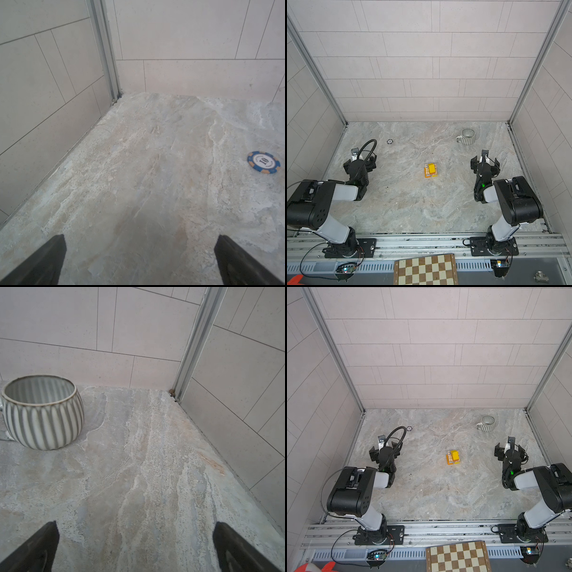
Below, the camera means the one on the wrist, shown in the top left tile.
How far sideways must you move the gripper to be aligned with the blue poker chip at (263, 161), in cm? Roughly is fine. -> Right: 19 cm.
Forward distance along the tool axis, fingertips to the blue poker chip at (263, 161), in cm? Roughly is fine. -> 14 cm.
